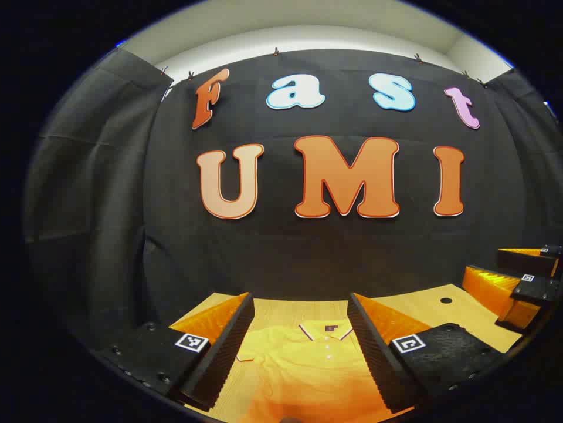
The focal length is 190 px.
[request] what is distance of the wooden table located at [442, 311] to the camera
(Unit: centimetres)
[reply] ~38.8 centimetres
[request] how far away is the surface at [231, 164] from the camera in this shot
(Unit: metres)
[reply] ~0.725 metres
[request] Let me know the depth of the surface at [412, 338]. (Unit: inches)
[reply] ~2.2 inches
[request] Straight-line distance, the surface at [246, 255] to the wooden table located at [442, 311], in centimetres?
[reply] ~83.4 centimetres
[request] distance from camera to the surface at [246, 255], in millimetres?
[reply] ~760 millimetres
